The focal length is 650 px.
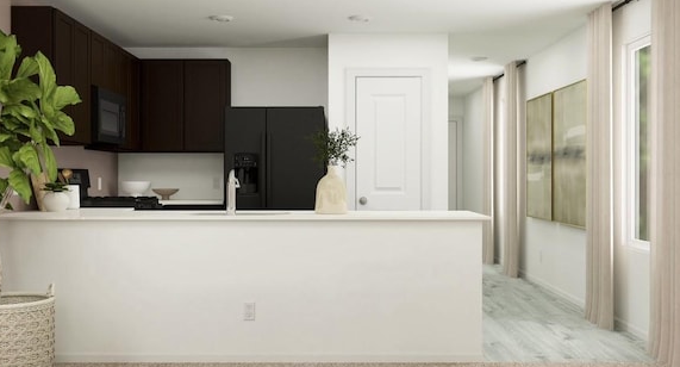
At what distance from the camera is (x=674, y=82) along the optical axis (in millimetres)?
3858

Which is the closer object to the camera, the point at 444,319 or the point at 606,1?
the point at 444,319

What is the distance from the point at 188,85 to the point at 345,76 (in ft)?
5.17

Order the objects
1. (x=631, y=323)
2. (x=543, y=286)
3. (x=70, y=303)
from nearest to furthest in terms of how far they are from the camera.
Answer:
1. (x=70, y=303)
2. (x=631, y=323)
3. (x=543, y=286)

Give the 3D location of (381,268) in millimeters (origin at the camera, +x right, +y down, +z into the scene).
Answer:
(250, 511, 3932)

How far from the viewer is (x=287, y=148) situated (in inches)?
223

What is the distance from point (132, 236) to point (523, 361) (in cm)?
250

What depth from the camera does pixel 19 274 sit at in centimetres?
390

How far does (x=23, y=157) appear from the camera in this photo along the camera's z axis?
338 cm

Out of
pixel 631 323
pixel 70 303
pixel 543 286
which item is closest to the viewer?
pixel 70 303

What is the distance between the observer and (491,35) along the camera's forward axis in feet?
19.9

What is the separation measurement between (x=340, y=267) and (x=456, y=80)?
5.70 m

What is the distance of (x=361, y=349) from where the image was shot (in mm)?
3941

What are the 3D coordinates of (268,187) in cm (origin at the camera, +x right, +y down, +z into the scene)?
(-62, 4, 564)

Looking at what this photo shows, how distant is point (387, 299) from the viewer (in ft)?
12.9

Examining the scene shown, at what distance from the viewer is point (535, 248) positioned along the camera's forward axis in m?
7.28

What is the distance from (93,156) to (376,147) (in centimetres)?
260

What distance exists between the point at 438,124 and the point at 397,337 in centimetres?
254

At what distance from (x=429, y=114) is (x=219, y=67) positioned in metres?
2.10

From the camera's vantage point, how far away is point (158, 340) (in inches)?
154

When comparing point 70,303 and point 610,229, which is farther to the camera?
point 610,229

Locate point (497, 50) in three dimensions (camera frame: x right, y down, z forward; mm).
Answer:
(1643, -1389, 6835)
